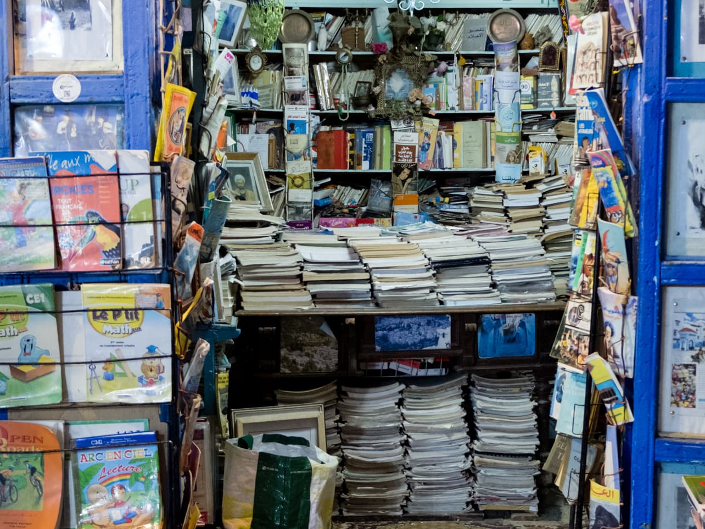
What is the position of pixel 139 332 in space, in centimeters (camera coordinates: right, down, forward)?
(-65, 21, 270)

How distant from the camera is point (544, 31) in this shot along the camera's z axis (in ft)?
19.1

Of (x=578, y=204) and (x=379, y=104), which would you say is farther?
(x=379, y=104)

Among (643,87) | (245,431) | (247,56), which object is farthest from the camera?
(247,56)

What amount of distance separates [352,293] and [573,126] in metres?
2.36

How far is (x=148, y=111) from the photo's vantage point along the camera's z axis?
2.69 metres

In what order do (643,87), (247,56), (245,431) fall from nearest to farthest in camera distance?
(643,87)
(245,431)
(247,56)

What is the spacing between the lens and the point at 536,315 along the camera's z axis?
14.1 feet

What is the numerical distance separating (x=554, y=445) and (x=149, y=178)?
5.66ft

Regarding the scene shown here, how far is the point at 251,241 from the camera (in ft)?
14.1

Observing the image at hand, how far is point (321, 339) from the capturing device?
428 cm

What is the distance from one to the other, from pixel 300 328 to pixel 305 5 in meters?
2.74

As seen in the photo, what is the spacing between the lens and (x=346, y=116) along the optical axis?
20.3ft

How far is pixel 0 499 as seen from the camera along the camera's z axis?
9.11 feet

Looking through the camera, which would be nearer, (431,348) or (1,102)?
(1,102)

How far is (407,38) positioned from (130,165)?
3.70 meters

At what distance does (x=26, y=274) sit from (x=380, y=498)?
2.19 meters

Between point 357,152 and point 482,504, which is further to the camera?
point 357,152

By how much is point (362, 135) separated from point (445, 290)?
225 centimetres

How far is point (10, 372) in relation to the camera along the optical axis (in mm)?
2733

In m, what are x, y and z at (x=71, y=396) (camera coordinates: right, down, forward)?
(-0.86, 0.41, 2.75)

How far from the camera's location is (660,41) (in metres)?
2.56

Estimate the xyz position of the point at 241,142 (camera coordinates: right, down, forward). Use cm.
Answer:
(-76, -85, 592)
